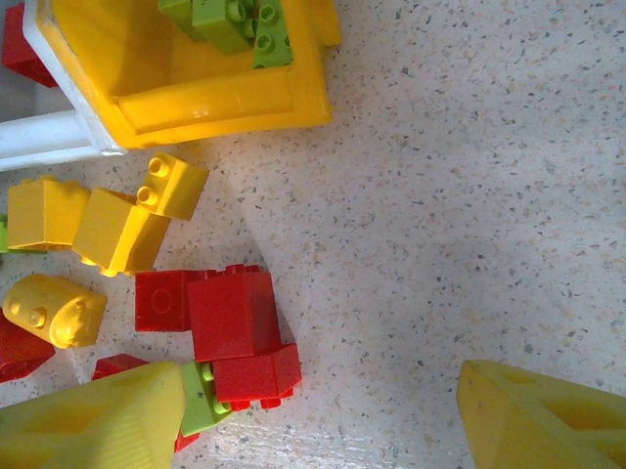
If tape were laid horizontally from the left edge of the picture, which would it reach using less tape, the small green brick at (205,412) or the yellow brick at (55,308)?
the yellow brick

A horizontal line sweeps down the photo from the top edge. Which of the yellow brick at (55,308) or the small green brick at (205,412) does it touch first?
the yellow brick

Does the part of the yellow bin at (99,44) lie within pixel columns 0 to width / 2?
yes

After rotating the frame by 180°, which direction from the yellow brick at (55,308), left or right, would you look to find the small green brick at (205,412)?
left

